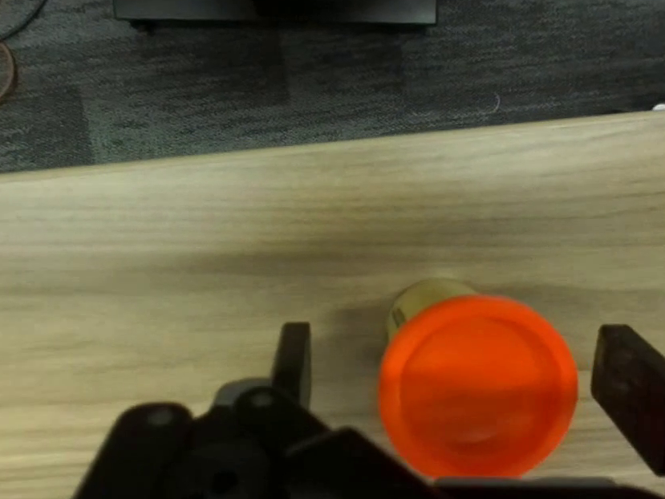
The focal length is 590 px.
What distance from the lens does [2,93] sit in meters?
1.228

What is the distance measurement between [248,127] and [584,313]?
43.85 inches

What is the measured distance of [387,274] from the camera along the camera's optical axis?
0.199m

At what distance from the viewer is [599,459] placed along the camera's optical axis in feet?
0.697

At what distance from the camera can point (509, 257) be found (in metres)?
0.199

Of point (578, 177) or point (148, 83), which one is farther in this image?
point (148, 83)

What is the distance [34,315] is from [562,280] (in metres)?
0.179

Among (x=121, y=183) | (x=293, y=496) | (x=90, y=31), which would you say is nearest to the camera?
(x=293, y=496)

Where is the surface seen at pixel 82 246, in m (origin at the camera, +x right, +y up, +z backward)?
(-0.082, 0.001, -0.195)

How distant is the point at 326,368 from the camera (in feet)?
0.670

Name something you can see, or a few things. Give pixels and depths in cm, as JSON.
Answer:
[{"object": "table", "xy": [69, 295], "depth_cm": 19.8}, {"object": "orange-lidded tub", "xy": [480, 384], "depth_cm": 15.2}]

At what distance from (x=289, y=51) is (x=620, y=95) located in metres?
0.710

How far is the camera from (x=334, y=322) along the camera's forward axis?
202 mm

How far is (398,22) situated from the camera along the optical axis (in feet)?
3.759

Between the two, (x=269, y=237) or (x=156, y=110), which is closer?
(x=269, y=237)

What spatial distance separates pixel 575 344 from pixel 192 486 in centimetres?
14.8

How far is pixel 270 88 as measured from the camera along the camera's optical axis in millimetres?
1239

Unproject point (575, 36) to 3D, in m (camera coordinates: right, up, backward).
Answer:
(0.510, 0.447, -1.240)
